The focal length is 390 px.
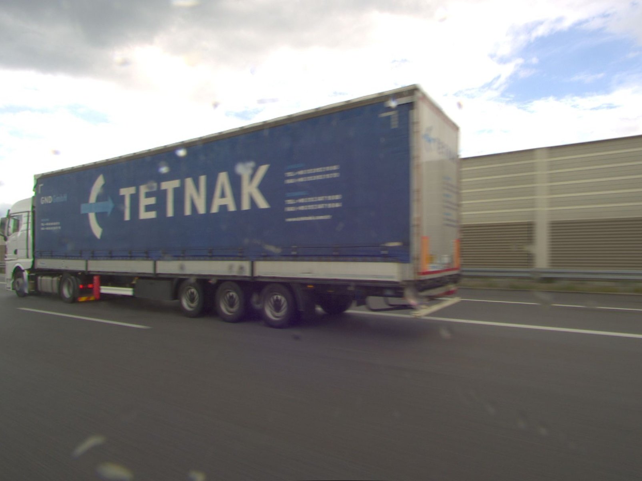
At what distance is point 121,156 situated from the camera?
36.1ft

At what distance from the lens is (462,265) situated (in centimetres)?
581

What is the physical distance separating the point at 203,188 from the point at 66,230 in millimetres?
6406

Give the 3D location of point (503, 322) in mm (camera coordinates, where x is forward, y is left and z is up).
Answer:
(8023, -3822, -1639)

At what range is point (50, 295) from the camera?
45.4 ft

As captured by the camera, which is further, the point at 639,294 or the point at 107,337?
the point at 639,294

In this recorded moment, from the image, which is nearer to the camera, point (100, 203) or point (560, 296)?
point (100, 203)

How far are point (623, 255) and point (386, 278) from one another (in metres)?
13.4

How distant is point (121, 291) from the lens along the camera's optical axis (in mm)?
10948

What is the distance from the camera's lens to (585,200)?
15.5 m

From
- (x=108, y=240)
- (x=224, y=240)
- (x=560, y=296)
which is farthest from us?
(x=560, y=296)

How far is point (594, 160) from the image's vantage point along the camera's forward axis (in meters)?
15.4

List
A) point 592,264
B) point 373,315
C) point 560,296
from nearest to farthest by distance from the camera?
point 373,315 → point 560,296 → point 592,264

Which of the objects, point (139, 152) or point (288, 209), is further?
point (139, 152)

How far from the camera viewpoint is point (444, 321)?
795 cm

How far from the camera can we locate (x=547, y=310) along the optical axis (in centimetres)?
964

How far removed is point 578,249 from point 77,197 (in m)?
18.2

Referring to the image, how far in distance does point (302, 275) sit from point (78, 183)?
886cm

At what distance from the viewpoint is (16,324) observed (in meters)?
8.65

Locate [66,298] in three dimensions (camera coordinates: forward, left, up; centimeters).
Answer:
(1350, 847, -188)

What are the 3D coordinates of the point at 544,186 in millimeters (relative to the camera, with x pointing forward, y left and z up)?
(16305, -9476, 2198)

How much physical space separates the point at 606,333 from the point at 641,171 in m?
11.1

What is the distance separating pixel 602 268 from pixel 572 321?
29.8 feet
